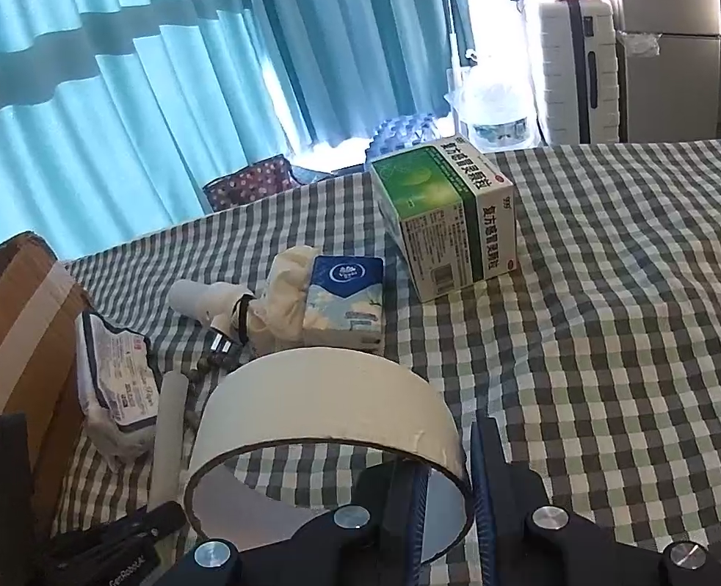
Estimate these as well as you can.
<question>Given 0.04 m, is the spot at (396, 509) nearer the camera than that? Return JSON.</question>
<answer>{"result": false}</answer>
<question>camera to the spot at (661, 567) distance pls
Answer in metres. Return JSON.</question>
<answer>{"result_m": 0.053}</answer>
<question>Of the spot at (406, 228) and the spot at (352, 145), which one is farther from the camera? Return JSON.</question>
<answer>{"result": "spot at (352, 145)"}</answer>
<question>I want to know how far the spot at (639, 416) is from the camera. Answer in metres. Return JSON.</question>
<answer>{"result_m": 0.195}</answer>
<question>Based on this photo, what's the distance between the spot at (661, 567) and the spot at (396, 509), in metres? Return JSON.</question>
<answer>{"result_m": 0.051}</answer>
<question>What's the z-distance of the spot at (173, 357) from the camera, in metres? Return JSON.</question>
<answer>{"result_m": 0.364}</answer>
<question>Could you estimate how far the spot at (448, 169) is from the camera, in metres? Return JSON.</question>
<answer>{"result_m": 0.284}</answer>
